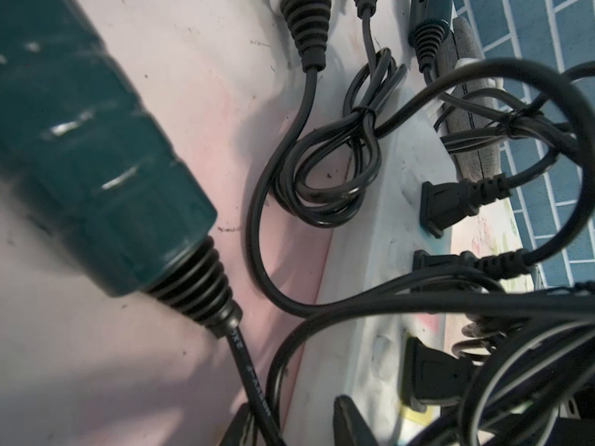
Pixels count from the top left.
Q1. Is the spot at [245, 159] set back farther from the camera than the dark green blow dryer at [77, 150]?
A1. Yes.

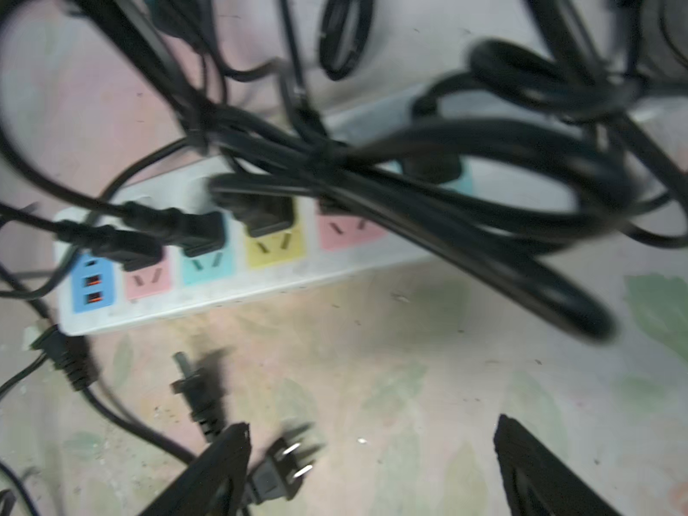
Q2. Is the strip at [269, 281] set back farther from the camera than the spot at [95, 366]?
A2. No.

